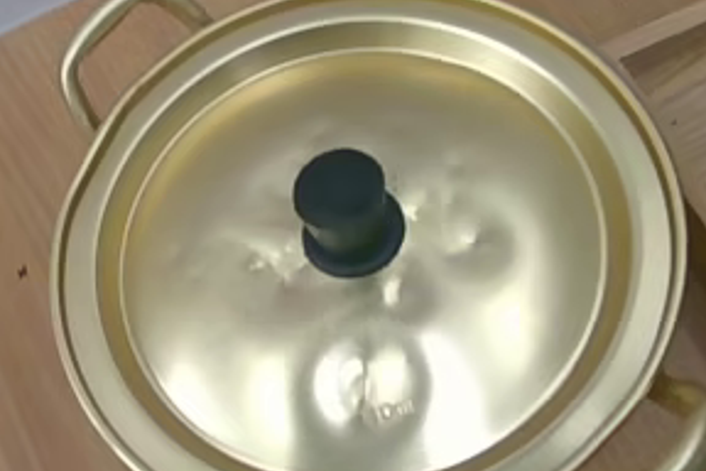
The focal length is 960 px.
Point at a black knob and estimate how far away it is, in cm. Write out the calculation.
Position in the image: (356, 224)
Opposite edges: (327, 154), (367, 272)
Apparent size = sqrt((367 - 327)^2 + (272 - 154)^2) = 125 px
Physical size: about 3.3 cm
Depth = focal length * physical size / apparent size = 960 * 3.3 / 125 = 25.3 cm
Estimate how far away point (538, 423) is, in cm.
23.4
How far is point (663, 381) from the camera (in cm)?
23.4
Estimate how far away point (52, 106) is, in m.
0.40
